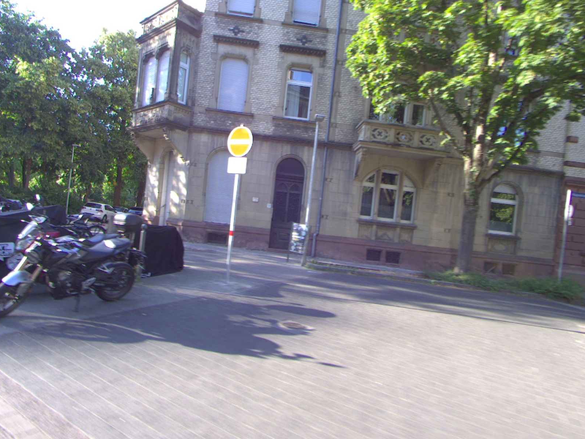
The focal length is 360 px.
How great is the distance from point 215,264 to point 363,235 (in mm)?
7167

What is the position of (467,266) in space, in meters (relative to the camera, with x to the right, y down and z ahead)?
(5.74, 1.48, 11.83)

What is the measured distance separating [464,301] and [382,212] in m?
7.05

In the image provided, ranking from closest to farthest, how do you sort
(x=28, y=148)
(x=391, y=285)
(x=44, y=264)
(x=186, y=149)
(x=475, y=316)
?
(x=44, y=264)
(x=475, y=316)
(x=391, y=285)
(x=186, y=149)
(x=28, y=148)

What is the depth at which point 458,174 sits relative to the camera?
15328mm

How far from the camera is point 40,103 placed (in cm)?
2706

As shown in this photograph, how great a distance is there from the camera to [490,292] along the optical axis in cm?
1108

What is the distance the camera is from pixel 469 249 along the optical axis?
11.8 meters

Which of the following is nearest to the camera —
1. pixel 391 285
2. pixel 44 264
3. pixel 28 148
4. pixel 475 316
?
pixel 44 264

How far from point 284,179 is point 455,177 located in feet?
23.4

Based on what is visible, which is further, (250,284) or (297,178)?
(297,178)

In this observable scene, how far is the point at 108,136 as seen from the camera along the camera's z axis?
1450 inches

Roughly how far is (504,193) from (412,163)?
14.1 ft

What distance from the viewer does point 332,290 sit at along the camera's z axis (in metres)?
8.04

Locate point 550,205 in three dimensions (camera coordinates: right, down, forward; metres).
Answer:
(11.04, -0.56, 15.57)

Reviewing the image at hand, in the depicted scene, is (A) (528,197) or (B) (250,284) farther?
(A) (528,197)

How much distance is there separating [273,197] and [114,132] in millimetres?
29423

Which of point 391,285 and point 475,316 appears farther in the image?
point 391,285

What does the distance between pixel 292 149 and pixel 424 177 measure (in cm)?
557

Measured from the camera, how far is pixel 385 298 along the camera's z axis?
308 inches

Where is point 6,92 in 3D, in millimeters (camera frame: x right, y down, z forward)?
(-19114, -8135, 24133)

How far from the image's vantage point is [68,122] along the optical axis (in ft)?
88.8

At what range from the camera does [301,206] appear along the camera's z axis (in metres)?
15.1
